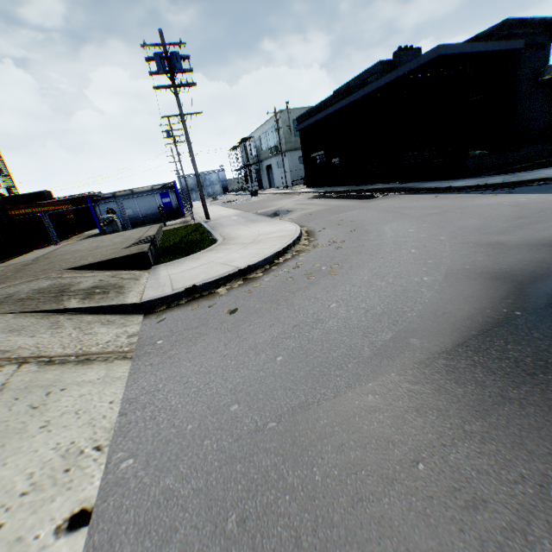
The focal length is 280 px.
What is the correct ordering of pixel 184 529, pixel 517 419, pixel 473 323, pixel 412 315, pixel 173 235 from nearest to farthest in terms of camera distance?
pixel 184 529
pixel 517 419
pixel 473 323
pixel 412 315
pixel 173 235

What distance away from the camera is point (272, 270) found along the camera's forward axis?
21.1 feet

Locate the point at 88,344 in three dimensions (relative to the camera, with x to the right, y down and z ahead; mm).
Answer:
(-2764, 1010, 4066)

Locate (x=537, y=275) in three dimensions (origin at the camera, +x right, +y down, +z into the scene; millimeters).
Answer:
(3809, -6, 4016)

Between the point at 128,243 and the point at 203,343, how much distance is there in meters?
7.76

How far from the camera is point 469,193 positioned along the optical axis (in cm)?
1114

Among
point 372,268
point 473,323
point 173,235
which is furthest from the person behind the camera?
point 173,235

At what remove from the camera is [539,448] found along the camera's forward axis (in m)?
1.85

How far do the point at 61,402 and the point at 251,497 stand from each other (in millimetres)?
2366

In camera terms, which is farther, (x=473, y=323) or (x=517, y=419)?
(x=473, y=323)

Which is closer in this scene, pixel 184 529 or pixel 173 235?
pixel 184 529

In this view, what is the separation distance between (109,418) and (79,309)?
305 centimetres

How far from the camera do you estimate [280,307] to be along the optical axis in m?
4.53

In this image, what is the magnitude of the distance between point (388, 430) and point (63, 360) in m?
3.95

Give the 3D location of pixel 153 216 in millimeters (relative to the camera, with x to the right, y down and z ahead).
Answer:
(-10611, -5175, 23828)

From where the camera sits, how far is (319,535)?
5.33 ft

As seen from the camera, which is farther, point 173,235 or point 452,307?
point 173,235

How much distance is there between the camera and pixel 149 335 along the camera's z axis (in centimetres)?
441

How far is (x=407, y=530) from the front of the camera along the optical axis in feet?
5.16

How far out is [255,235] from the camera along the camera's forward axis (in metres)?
9.86

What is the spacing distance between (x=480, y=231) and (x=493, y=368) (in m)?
5.04

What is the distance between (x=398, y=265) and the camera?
5.34 meters

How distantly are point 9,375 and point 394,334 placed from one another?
4572 mm
